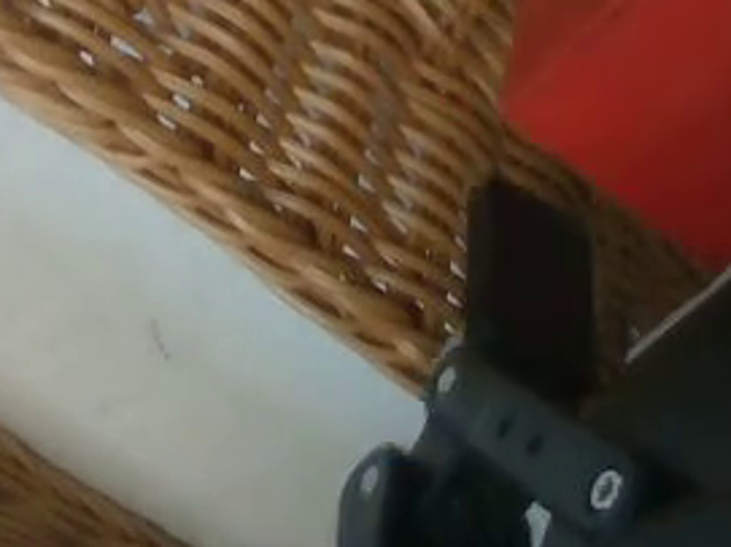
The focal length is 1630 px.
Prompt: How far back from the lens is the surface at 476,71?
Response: 12.4 inches.

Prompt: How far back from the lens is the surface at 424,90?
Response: 12.2 inches.

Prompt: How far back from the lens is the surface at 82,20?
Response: 10.8 inches.

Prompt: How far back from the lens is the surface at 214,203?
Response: 11.0 inches.

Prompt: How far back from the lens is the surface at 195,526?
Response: 17.1 inches.

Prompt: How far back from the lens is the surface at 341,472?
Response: 16.3 inches.

